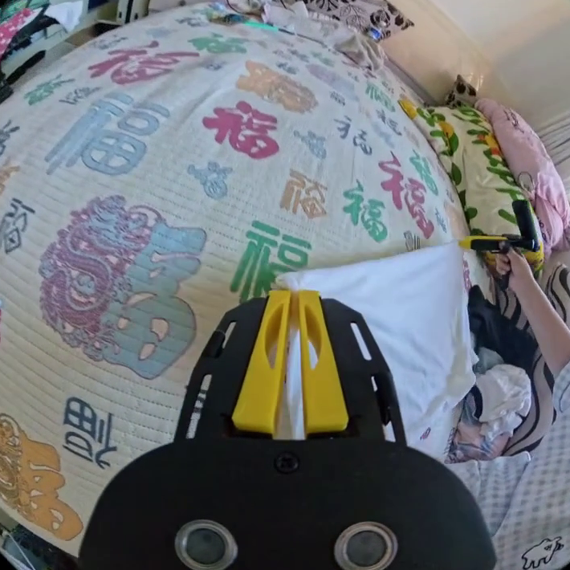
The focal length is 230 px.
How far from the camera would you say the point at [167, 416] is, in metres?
I'd say 0.190 metres.
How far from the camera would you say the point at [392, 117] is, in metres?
I'd say 0.614 metres.
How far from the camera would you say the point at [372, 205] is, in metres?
I'd say 0.394 metres.
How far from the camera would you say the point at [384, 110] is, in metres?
I'd say 0.602 metres.
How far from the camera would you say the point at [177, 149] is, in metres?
I'd say 0.257 metres.
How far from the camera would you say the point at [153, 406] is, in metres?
I'd say 0.187 metres.
